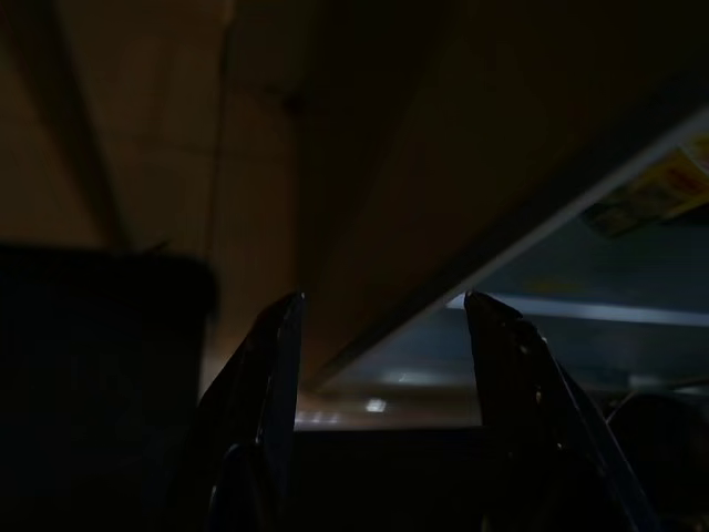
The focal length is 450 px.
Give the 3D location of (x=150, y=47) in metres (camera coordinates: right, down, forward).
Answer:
(-0.393, -0.407, 0.840)

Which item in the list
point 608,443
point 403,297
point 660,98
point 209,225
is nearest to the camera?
point 608,443

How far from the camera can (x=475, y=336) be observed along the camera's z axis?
4.08 inches

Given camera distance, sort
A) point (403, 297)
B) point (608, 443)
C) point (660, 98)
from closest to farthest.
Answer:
point (608, 443), point (660, 98), point (403, 297)

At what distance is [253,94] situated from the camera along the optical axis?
0.84 meters

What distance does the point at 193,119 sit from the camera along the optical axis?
32.20 inches

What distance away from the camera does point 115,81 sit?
796 mm

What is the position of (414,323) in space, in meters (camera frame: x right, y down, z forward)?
(0.038, 0.041, 0.308)

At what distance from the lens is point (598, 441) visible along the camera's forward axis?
0.218 feet

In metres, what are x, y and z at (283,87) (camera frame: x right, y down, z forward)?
(-0.141, -0.327, 0.831)

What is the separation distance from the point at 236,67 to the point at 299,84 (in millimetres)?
129

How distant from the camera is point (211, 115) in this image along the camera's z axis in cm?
82.6

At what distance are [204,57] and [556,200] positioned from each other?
2.892 feet

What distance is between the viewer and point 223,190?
2.564ft

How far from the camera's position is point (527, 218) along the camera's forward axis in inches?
7.41

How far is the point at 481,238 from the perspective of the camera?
21.1 cm

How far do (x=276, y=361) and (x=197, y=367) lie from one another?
57.3 centimetres

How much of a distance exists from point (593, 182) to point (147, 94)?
83.6 cm

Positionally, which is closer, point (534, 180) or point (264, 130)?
point (534, 180)

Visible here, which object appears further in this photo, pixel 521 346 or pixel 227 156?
pixel 227 156

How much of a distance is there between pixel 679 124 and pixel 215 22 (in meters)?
0.99

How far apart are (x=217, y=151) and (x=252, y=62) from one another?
0.572 feet

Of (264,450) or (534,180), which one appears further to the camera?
(534,180)
